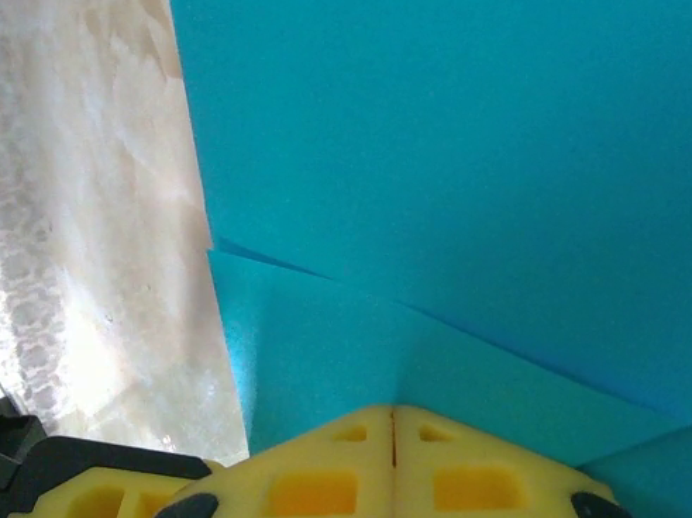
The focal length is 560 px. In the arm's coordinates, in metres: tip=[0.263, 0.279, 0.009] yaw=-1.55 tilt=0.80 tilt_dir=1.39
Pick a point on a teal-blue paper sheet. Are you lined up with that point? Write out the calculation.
Teal-blue paper sheet: at (465, 89)
Spot straight below the gripper: (400, 429)
Error right in the image ≈ 0.011 m
Error up in the image ≈ 0.058 m
Image right, in the arm's axes = (cos(yaw), sin(yaw)) = (cos(-1.55), sin(-1.55)) = (0.021, -1.000)
Image up, in the arm's axes = (-sin(yaw), cos(yaw)) = (1.000, 0.021)
Move = error right · image right + error up · image up = 0.011 · (0.021, -1.000) + 0.058 · (1.000, 0.021) = (0.058, -0.010) m
Target = tip + move = (0.263, 0.279) + (0.058, -0.010) = (0.321, 0.269) m
Length of the move = √(0.058² + (-0.010)²) = 0.059 m
Lined up (within 0.02 m)? 0.059 ≥ 0.02, so no
